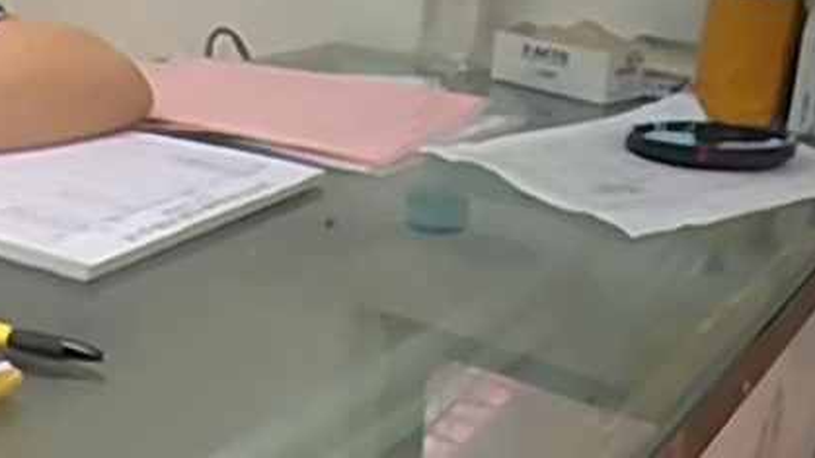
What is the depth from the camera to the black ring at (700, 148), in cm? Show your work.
Edge pixels: (626, 137), (795, 152)
True size across the view ≈ 13.0 cm
Size in pixels = √((795 - 626)² + (152 - 137)²) = 170 px
Focal length ≈ 1160 px
Distance from the camera = focal length · true size / size in pixels = 1160 · 13.0 / 170 = 88.7 cm
